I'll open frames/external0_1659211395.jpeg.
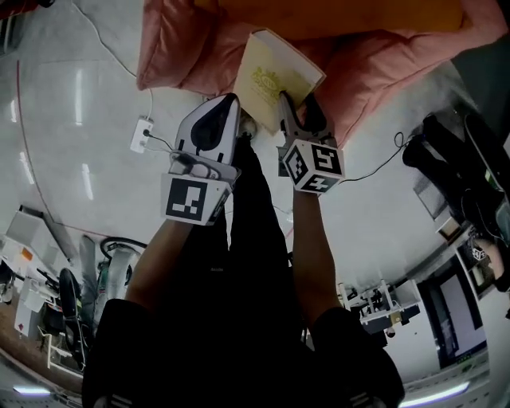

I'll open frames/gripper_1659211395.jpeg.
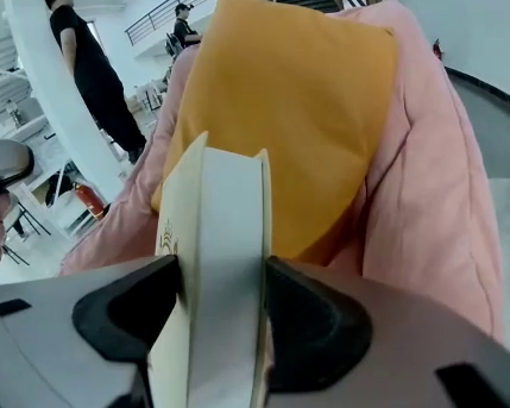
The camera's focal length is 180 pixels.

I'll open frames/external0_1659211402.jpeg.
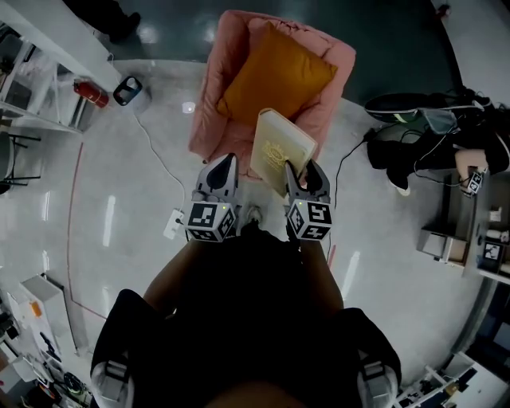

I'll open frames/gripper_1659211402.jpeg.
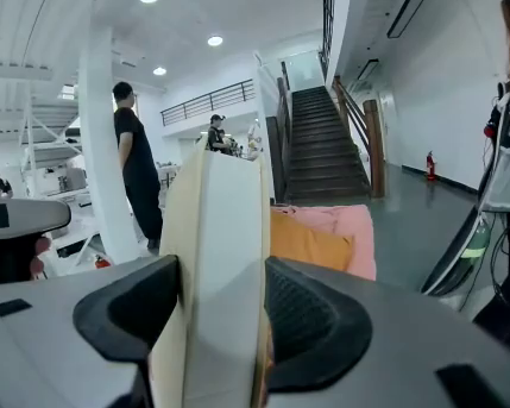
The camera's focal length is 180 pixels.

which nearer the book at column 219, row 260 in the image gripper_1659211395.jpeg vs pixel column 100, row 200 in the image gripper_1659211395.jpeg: book at column 219, row 260 in the image gripper_1659211395.jpeg
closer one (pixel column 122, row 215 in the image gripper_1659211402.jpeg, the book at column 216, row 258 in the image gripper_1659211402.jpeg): book at column 216, row 258 in the image gripper_1659211402.jpeg
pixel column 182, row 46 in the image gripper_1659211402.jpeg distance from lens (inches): 161.2
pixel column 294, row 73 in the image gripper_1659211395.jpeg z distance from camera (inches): 8.5
